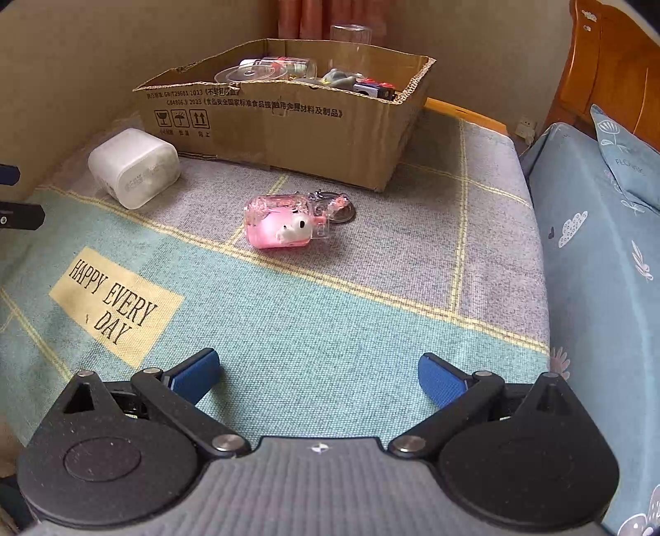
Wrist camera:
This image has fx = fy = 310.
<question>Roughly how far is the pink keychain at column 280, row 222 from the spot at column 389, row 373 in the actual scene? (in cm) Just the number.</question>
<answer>10.3</answer>
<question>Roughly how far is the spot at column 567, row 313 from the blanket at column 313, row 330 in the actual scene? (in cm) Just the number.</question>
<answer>65.2</answer>
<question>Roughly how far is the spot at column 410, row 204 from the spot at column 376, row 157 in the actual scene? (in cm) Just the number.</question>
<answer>4.8</answer>
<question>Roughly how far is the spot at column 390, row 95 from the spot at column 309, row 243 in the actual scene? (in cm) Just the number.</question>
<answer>18.8</answer>
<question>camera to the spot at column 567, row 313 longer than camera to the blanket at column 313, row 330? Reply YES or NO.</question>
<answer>YES</answer>
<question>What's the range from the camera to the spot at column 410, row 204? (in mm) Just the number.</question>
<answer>222</answer>
